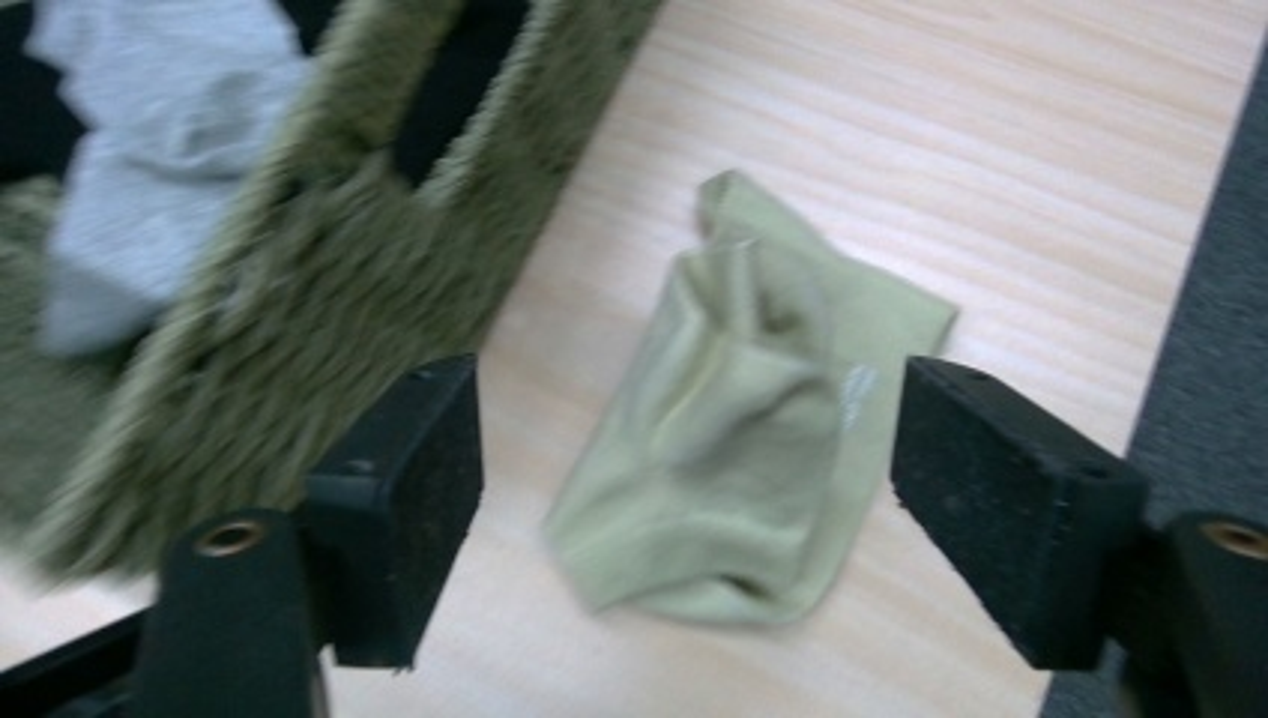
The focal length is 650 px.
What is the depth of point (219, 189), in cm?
22.1
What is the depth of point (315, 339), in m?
0.14
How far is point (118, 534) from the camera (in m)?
0.11
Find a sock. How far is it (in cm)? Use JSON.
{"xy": [707, 516], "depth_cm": 17.8}
